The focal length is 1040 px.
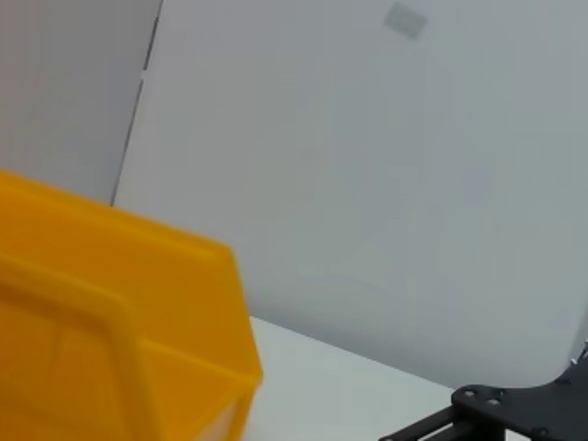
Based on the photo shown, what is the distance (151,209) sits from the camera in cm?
88.7

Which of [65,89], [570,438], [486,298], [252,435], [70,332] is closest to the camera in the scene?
[570,438]

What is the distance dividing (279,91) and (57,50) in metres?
0.198

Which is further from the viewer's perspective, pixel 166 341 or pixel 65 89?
pixel 65 89

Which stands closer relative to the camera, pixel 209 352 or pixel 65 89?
pixel 209 352

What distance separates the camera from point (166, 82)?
34.15 inches

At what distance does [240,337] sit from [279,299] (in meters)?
0.348

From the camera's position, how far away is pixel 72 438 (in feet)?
1.371

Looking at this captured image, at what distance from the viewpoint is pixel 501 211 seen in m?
0.831

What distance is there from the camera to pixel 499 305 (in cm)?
84.4

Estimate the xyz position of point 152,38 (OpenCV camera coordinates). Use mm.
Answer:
(-116, -150, 863)

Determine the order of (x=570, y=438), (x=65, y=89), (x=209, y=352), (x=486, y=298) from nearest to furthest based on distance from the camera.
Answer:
(x=570, y=438) → (x=209, y=352) → (x=65, y=89) → (x=486, y=298)

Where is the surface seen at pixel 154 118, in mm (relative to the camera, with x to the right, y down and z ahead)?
(-117, -85, 874)

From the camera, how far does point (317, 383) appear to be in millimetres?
737

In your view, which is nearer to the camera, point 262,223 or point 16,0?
point 16,0

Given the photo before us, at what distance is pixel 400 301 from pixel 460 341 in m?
0.058

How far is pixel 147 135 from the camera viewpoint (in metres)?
0.877

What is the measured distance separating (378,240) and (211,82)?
18.9cm

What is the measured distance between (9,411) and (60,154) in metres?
0.382

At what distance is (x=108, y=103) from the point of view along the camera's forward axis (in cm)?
82.7

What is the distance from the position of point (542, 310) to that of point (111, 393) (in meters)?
0.509

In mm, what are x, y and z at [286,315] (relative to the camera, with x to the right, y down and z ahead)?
(-7, 81, 879)

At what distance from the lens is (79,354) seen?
40.8 centimetres
